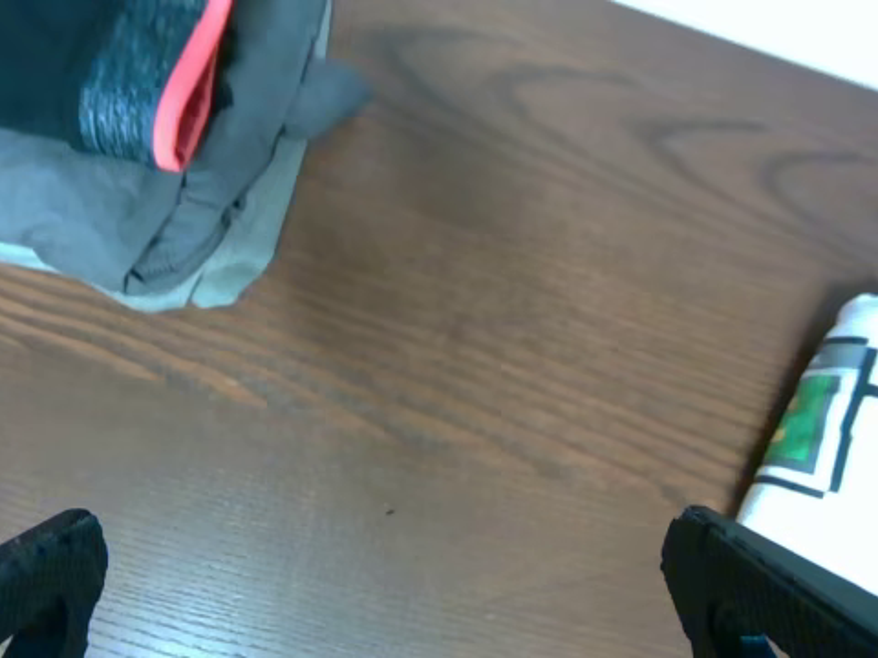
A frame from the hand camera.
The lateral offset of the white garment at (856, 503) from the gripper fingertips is 0.267 m right.
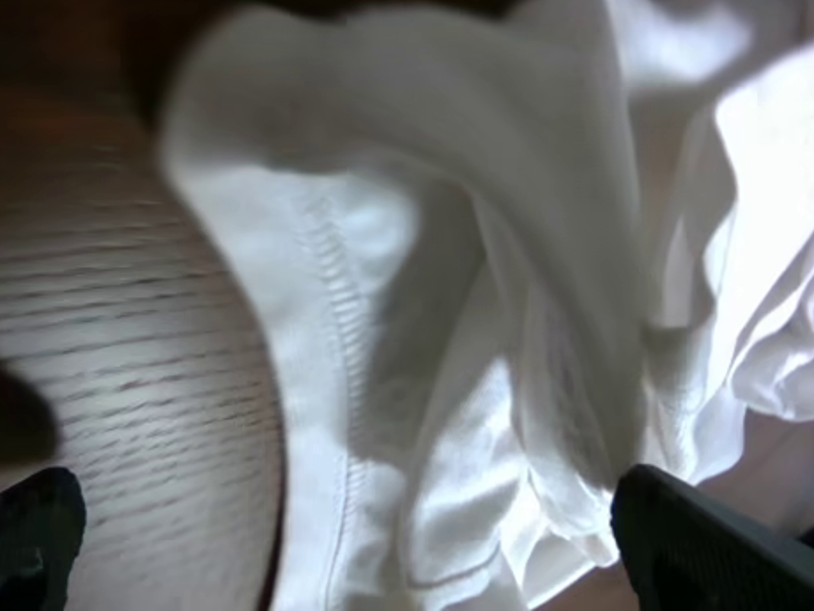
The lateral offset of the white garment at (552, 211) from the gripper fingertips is 0.040 m right.
